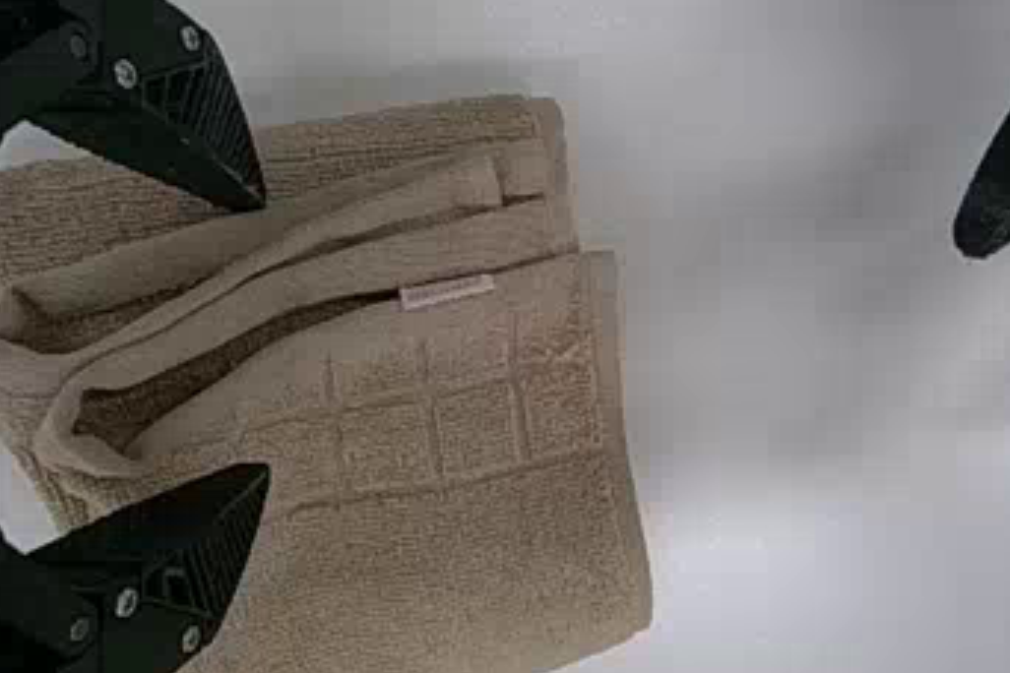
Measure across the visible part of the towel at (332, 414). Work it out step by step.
True size ≈ 18.1 cm
Edges: (18, 459), (618, 374)
Size in pixels = √((618 − 18)² + (459 − 374)²) = 606 px
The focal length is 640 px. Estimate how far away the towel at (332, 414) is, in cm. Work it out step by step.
Depth = focal length × true size / size in pixels = 640 × 18.1 / 606 = 19.1 cm
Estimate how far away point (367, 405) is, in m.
0.21
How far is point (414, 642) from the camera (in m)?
0.21
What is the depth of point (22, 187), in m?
0.18
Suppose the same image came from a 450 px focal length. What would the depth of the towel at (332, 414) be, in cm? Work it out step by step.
Depth = focal length × true size / size in pixels = 450 × 18.1 / 606 = 13.4 cm
